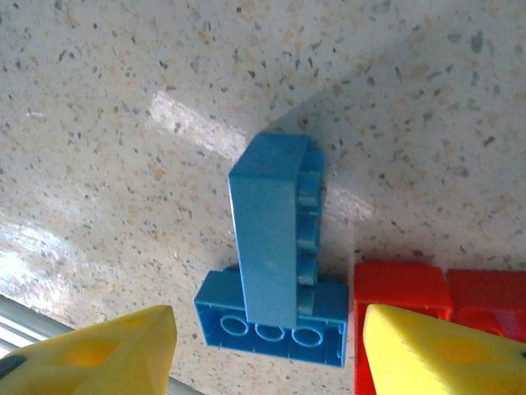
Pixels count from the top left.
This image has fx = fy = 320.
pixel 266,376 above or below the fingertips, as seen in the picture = below
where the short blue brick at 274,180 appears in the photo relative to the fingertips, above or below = above
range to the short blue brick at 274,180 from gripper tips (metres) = 0.04
